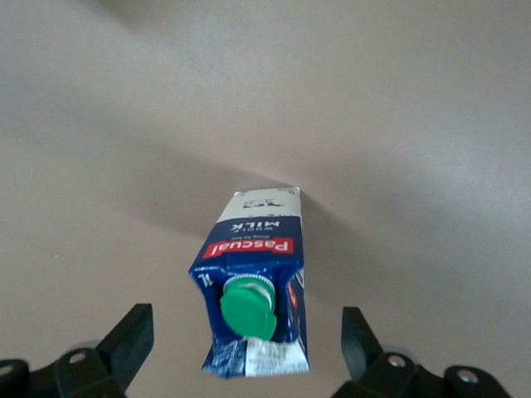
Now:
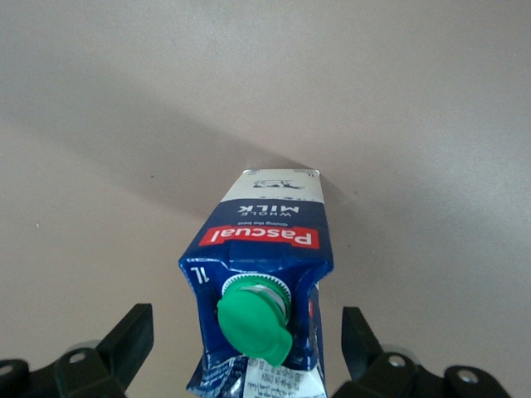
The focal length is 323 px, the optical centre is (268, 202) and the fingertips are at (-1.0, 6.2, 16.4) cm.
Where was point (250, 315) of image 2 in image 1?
[245, 306]
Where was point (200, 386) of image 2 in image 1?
[212, 365]
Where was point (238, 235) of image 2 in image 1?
[232, 248]
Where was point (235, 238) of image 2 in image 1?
[229, 250]
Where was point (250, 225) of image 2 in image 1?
[241, 239]
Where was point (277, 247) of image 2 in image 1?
[261, 254]
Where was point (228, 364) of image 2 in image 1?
[232, 347]
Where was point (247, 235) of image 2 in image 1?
[239, 247]
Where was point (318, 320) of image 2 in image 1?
[301, 310]
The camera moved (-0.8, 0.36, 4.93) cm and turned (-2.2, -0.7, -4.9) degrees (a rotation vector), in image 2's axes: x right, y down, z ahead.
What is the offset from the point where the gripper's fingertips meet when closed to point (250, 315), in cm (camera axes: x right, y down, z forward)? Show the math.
In image 1: (245, 306)
Lens distortion: small
Corrected for the turn = (245, 306) rotated by (2.2, 0.7, 4.9) degrees = (241, 290)
Shift in y = 290 − 315 = -25 px
Pixels from centre = 290 − 202 = 88 px
Depth = (focal length × move down − pixels from centre × move ahead) ÷ shift = (323 × 0.36 − 88 × 4.93) ÷ (-25) = (116.28 − 433.84) ÷ (-25) = -317.56 ÷ (-25) = 12.7 cm
Right of the camera = (x − centre x) × depth ÷ focal length = (250 − 268) × 12.7 ÷ 323 = -0.7 cm
Down from the camera = (y − centre y) × depth ÷ focal length = (315 − 202) × 12.7 ÷ 323 = 4.4 cm
From the fingertips = (right, down, depth) − fingertips = (-0.7, 4.4, 12.7) − (-1.0, 6.2, 16.4) = (0.3, -1.8, -3.7) cm
If I closed now, would that point be between the fingertips? no
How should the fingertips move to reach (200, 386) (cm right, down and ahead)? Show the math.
In image 1: (212, 365)
Lens distortion: small
Corrected for the turn = (212, 365) rotated by (2.2, 0.7, 4.9) degrees = (204, 344)
Shift in y = 344 − 386 = -42 px
Pixels from centre = 344 − 202 = 142 px
Depth = (focal length × move down − pixels from centre × move ahead) ÷ shift = (323 × 0.36 − 142 × 4.93) ÷ (-42) = (116.28 − 700.06) ÷ (-42) = -583.78 ÷ (-42) = 13.9 cm
Right of the camera = (x − centre x) × depth ÷ focal length = (200 − 268) × 13.9 ÷ 323 = -2.9 cm
Down from the camera = (y − centre y) × depth ÷ focal length = (386 − 202) × 13.9 ÷ 323 = 7.9 cm
From the fingertips = (right, down, depth) − fingertips = (-2.9, 7.9, 13.9) − (-1.0, 6.2, 16.4) = (-1.9, 1.7, -2.5) cm
If I closed now, would that point be between the fingertips? maybe
